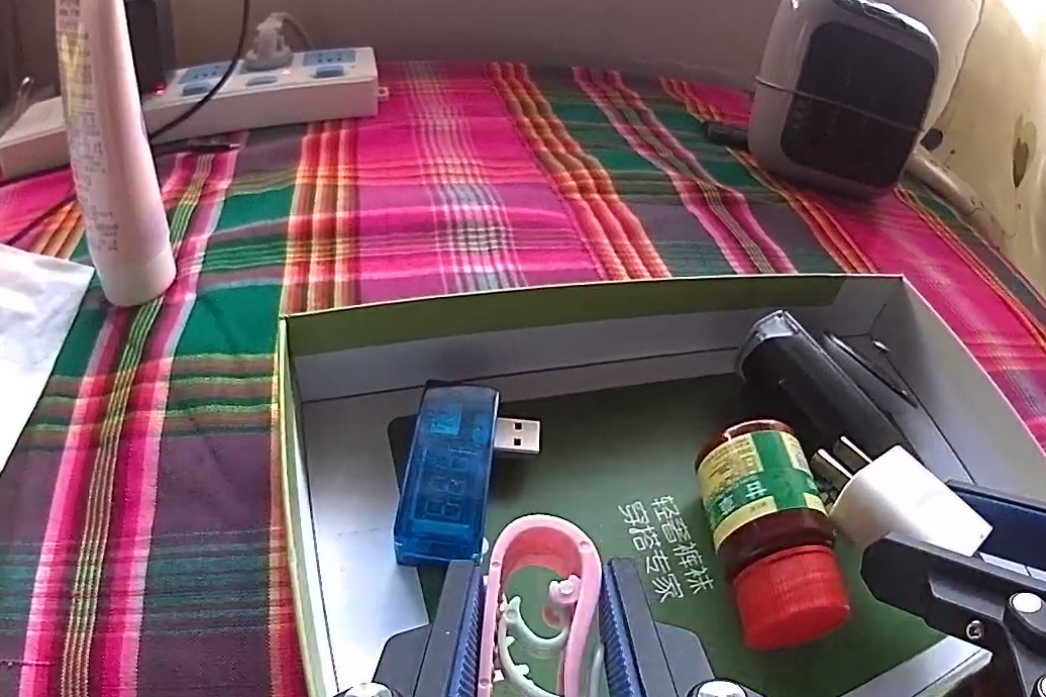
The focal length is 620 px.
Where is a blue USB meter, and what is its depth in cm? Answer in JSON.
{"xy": [438, 526], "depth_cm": 14.7}
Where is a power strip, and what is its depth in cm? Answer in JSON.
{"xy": [321, 84], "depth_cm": 30.9}
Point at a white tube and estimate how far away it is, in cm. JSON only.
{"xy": [113, 171], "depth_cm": 16.3}
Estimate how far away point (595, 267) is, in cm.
25.5
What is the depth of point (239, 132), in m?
0.31
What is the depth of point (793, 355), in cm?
19.3
